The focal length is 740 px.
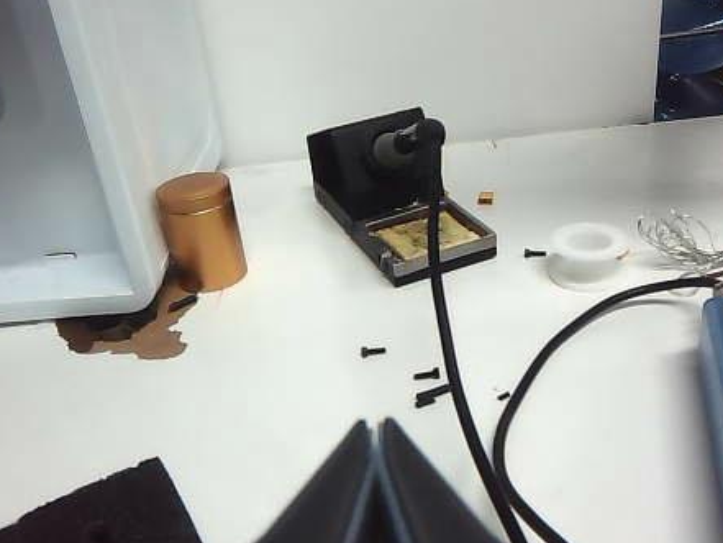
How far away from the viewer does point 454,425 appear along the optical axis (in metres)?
0.339

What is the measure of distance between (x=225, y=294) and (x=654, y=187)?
0.307m

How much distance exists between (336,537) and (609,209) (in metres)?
0.472

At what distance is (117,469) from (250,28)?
1.333 feet

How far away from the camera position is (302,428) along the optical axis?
349 mm

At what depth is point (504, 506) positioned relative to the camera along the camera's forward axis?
0.921ft

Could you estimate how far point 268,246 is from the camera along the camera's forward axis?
1.656ft

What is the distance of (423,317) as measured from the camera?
0.413m

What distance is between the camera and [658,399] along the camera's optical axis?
0.338m

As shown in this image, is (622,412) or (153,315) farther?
(153,315)

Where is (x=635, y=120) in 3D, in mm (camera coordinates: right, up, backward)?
(247, 136, -669)

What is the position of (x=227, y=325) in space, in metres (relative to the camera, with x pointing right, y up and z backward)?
(-0.077, -0.031, -0.427)

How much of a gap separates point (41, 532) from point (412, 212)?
303 millimetres

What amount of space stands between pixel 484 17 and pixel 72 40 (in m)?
0.363

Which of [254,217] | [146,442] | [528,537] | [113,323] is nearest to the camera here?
[528,537]

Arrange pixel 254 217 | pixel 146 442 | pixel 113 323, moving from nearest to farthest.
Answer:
pixel 146 442
pixel 113 323
pixel 254 217

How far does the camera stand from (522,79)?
647mm

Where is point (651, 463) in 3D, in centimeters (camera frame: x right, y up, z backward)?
(11.9, -7.8, -31.0)

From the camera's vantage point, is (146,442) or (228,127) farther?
(228,127)

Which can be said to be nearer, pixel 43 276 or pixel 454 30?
pixel 43 276

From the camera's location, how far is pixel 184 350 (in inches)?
16.22

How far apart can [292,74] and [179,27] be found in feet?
0.390

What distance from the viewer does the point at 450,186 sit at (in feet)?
1.849
